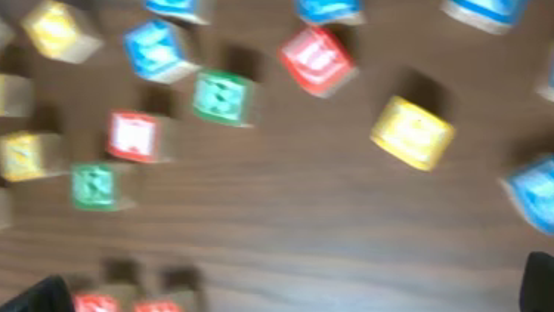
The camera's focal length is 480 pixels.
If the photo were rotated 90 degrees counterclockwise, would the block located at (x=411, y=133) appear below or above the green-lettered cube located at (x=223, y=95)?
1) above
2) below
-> 1) above
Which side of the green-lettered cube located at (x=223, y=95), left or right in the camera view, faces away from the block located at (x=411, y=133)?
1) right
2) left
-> 2) left
